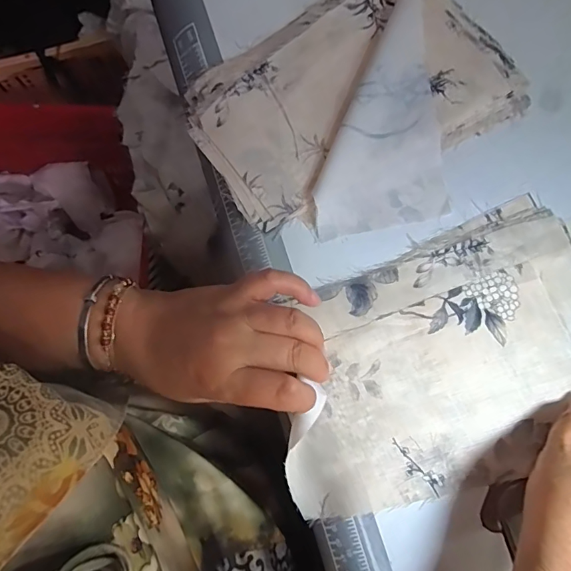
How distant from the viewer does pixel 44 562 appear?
0.180 m

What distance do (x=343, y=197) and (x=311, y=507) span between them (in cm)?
22.4

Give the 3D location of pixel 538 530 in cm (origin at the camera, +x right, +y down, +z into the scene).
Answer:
(13.7, 13.2, 23.0)

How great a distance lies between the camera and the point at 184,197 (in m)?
0.602

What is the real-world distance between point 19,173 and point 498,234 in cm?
108.4

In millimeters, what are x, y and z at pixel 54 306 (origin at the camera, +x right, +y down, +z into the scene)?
(-151, 14, 280)

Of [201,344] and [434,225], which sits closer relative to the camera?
[201,344]

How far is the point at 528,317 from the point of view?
312mm

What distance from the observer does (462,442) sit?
29.4cm

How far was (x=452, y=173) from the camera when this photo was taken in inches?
13.33

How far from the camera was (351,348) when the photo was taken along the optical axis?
30.4 cm

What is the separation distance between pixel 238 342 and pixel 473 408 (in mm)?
174

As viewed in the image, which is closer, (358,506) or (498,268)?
(358,506)

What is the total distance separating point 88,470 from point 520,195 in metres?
0.348

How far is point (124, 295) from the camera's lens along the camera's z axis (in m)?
0.283

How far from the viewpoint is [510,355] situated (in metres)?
0.306

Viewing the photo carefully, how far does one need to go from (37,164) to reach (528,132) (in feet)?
3.340

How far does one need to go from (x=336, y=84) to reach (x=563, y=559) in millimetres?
338

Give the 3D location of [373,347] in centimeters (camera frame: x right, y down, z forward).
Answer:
(6.3, 4.4, 30.5)

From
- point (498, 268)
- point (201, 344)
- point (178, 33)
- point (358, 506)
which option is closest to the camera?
point (201, 344)

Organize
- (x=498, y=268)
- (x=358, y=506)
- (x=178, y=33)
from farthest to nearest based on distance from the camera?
(x=178, y=33)
(x=498, y=268)
(x=358, y=506)

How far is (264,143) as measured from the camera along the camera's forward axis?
1.081ft
